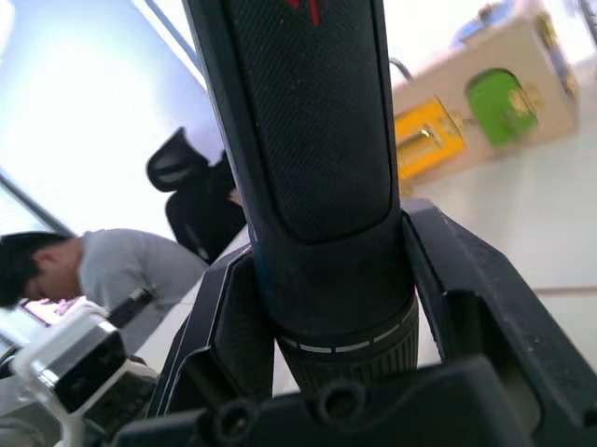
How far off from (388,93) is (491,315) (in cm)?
4.1

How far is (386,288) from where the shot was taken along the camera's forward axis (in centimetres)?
7.6

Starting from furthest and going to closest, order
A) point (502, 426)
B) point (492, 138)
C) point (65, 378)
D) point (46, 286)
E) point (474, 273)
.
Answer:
point (46, 286) > point (492, 138) > point (65, 378) > point (474, 273) > point (502, 426)

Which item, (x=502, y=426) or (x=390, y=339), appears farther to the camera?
(x=390, y=339)

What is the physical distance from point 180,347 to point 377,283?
40 millimetres

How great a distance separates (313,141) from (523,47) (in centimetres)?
34.5

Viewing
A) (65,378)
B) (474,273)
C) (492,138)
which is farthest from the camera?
(492,138)

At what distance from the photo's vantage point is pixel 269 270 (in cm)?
7.5

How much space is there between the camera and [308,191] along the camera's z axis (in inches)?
2.55

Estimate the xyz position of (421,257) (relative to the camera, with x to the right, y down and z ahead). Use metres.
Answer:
(0.022, 0.007, 0.067)

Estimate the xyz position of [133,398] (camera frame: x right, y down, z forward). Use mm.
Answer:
(-92, 99, 202)

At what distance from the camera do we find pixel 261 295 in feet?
0.264

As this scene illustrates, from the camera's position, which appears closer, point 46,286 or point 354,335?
point 354,335

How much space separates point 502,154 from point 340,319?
37.4cm

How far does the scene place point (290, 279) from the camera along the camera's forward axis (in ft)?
0.242

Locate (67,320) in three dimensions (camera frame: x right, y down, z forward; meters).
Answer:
(-0.122, 0.053, 0.191)

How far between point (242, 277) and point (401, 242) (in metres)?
0.035

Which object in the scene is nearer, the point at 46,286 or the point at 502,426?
the point at 502,426

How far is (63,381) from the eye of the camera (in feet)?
0.575

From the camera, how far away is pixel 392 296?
3.05 inches

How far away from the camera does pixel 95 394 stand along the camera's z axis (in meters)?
0.195

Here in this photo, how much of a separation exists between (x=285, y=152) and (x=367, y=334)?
0.142ft

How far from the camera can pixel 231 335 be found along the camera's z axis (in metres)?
0.066
